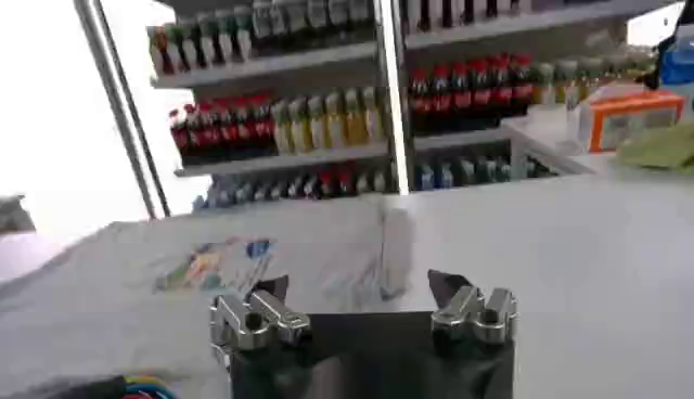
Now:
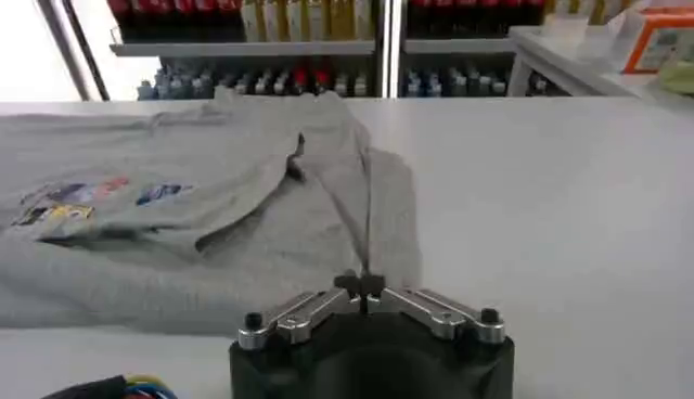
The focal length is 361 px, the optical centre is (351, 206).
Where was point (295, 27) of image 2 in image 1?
[318, 141]
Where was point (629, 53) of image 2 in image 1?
[590, 137]
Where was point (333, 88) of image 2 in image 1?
[355, 186]
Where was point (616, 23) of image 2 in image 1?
[577, 112]
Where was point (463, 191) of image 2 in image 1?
[424, 266]
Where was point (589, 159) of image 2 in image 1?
[535, 232]
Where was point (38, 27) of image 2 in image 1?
[121, 162]
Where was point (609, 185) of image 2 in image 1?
[545, 252]
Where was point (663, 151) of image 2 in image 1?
[601, 219]
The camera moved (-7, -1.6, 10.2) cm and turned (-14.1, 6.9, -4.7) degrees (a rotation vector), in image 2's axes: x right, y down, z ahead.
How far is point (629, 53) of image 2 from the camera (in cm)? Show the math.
Match in image 1: (590, 137)
Lens distortion: small
Corrected for the turn = (590, 137) rotated by (14.1, -6.9, 4.7) degrees = (554, 66)
Parallax in x = 554 − 629 = -75 px
Pixels from centre = 554 − 351 = 203 px
Depth = (focal length × move right − pixels from centre × move ahead) ÷ parallax = (361 × (-7) − 203 × 10.2) ÷ (-75) = (-2527 − 2070.6) ÷ (-75) = -4597.6 ÷ (-75) = 61.3 cm
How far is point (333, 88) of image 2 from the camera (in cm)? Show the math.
Match in image 1: (355, 186)
Lens distortion: small
Corrected for the turn = (355, 186) rotated by (14.1, -6.9, 4.7) degrees = (316, 92)
Parallax in x = 316 − 333 = -17 px
Pixels from centre = 316 − 351 = -35 px
Depth = (focal length × move right − pixels from centre × move ahead) ÷ parallax = (361 × (-7) − (-35) × 10.2) ÷ (-17) = (-2527 − (-357)) ÷ (-17) = -2170 ÷ (-17) = 127.6 cm
